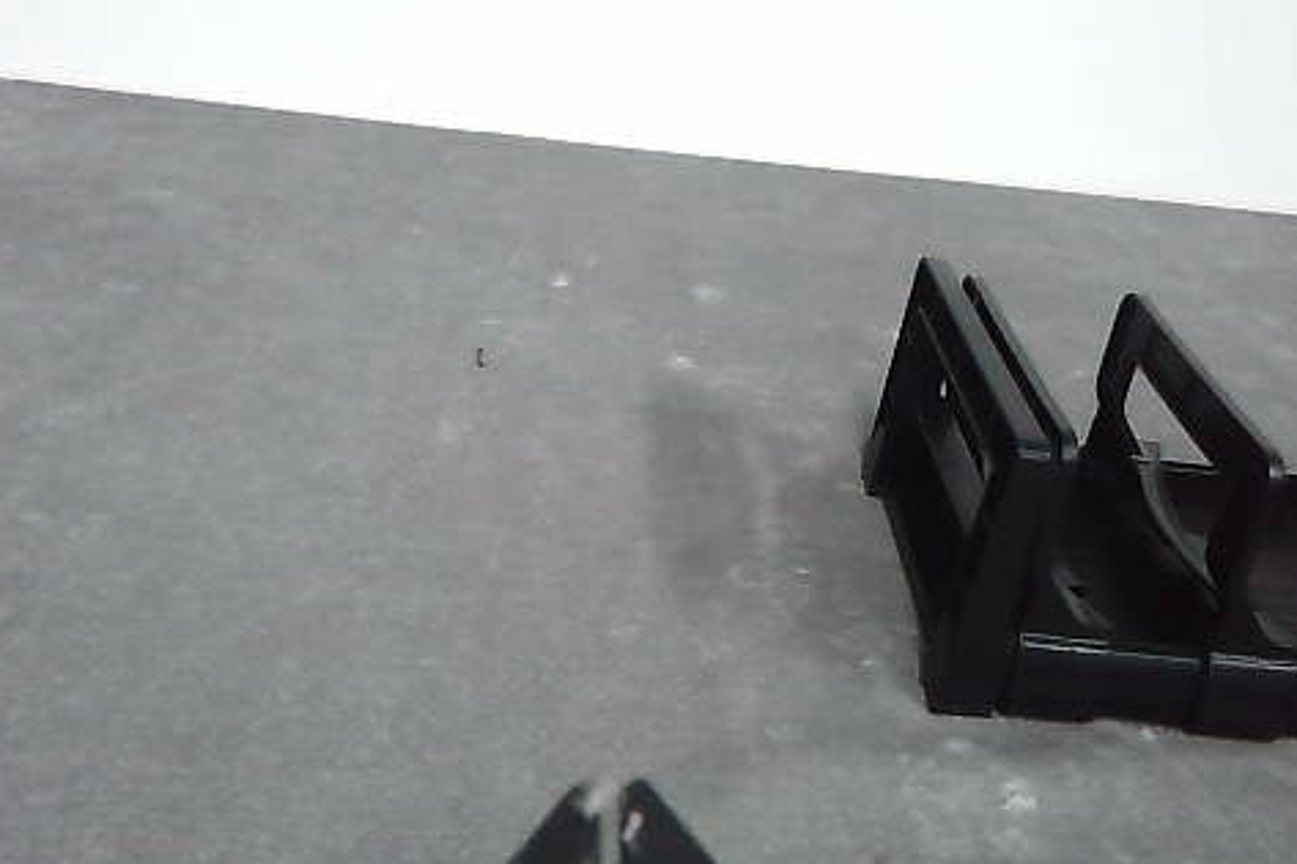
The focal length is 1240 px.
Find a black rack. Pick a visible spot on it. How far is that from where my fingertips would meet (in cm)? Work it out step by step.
Where the fingertips would meet: at (620, 823), depth ≈ 12.3 cm
Black rack: at (1243, 599), depth ≈ 31.8 cm
Ahead = object depth - fingertip depth = 31.8 - 12.3 = 19.5 cm
Right of the fingertips ≈ 16.0 cm
Down from the fingertips ≈ -1.1 cm
Distance = √(ahead² + right² + down²) = √(19.5² + 16.0² + (-1.1)²) = 25.2 cm
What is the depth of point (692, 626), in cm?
33.9
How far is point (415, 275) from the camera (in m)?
0.524
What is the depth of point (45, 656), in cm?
30.3
